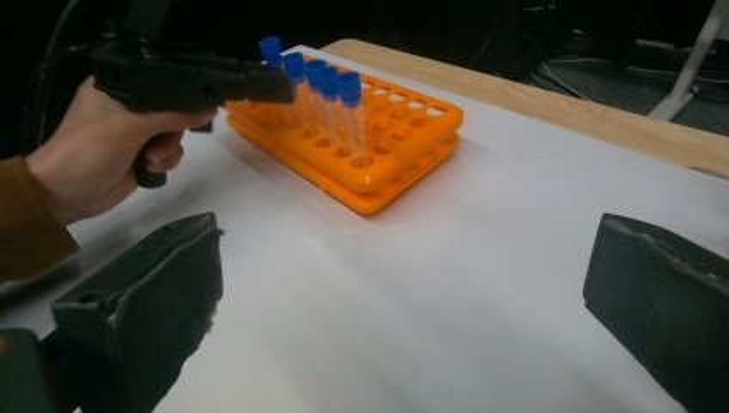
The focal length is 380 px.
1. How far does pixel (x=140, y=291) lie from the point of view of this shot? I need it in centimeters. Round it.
6 cm
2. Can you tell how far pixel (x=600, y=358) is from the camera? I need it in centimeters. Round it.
21 cm
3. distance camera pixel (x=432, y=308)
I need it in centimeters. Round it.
24 cm
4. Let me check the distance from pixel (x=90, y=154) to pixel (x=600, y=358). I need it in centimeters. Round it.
34 cm
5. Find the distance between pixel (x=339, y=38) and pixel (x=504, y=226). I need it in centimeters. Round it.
142 cm
